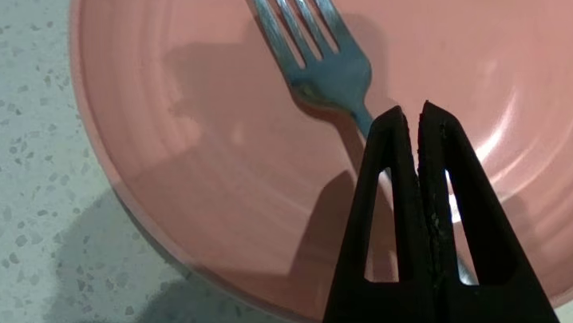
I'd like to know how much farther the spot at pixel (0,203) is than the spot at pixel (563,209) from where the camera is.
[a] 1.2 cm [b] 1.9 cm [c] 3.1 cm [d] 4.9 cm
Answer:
[c] 3.1 cm
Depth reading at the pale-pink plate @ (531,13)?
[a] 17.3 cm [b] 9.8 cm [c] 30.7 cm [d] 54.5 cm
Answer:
[a] 17.3 cm
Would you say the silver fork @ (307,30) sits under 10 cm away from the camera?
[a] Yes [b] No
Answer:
[b] No
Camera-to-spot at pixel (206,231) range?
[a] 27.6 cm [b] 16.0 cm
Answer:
[b] 16.0 cm
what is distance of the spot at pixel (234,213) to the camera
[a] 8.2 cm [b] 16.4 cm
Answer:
[b] 16.4 cm
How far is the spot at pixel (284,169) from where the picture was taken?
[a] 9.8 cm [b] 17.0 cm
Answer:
[b] 17.0 cm
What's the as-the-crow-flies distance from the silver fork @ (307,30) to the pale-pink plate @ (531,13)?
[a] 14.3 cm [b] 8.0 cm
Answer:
[b] 8.0 cm
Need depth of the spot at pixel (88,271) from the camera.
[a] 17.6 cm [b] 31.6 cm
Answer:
[a] 17.6 cm
